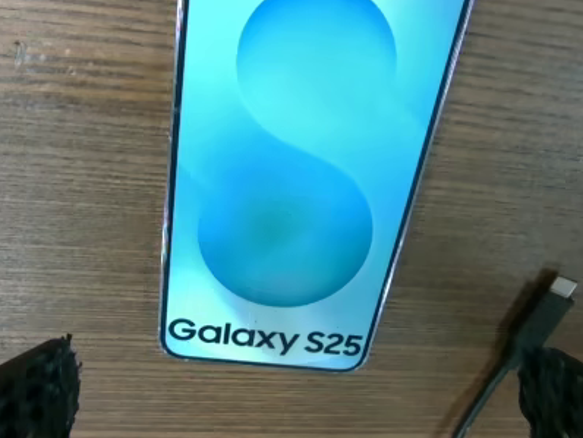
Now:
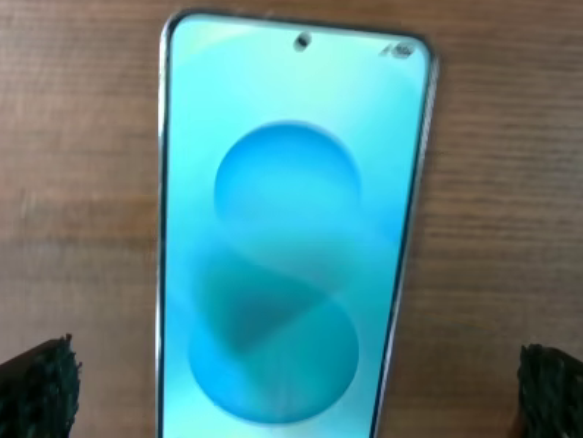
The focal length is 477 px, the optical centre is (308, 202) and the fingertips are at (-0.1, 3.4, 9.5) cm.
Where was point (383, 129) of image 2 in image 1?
out of view
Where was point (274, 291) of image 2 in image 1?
[294, 171]
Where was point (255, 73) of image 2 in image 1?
out of view
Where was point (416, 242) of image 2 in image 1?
[441, 129]
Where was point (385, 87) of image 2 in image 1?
out of view
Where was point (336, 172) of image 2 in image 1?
[370, 43]
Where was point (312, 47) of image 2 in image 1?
out of view
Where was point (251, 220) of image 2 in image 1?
[274, 90]
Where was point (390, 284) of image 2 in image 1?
[412, 172]
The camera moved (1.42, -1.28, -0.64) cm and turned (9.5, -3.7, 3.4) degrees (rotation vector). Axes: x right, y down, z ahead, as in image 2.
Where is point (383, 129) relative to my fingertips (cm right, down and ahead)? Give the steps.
Same point in image 1: out of view, so can't triangulate
Depth ≈ 12.8 cm
Right of the camera = (x − centre x) × depth ÷ focal length = (383 − 308) × 12.8 ÷ 477 = 2.0 cm
Down from the camera = (y − centre y) × depth ÷ focal length = (129 − 202) × 12.8 ÷ 477 = -2.0 cm
From the fingertips = (right, down, depth) − fingertips = (2.0, -2.0, 12.8) − (-0.1, 3.4, 9.5) = (2.1, -5.4, 3.3) cm
Is that point where the fingertips would close? no
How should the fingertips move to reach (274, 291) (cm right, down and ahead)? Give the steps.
Same point in image 1: (294, 171)
Lens distortion: small
With the camera's turn undone = (294, 171) rotated by (-9.5, 3.7, -3.4) degrees = (325, 250)
Parallax in x = 325 − 274 = 51 px
Pixels from centre = 325 − 308 = 17 px
Depth = (focal length × move right − pixels from centre × move ahead) ÷ parallax = (477 × 1.42 − 17 × (-0.64)) ÷ 51 = (677.34 − (-10.88)) ÷ 51 = 688.22 ÷ 51 = 13.5 cm
Right of the camera = (x − centre x) × depth ÷ focal length = (274 − 308) × 13.5 ÷ 477 = -1.0 cm
Down from the camera = (y − centre y) × depth ÷ focal length = (291 − 202) × 13.5 ÷ 477 = 2.5 cm
From the fingertips = (right, down, depth) − fingertips = (-1.0, 2.5, 13.5) − (-0.1, 3.4, 9.5) = (-0.9, -0.9, 4.0) cm
Is that point where the fingertips would close? no
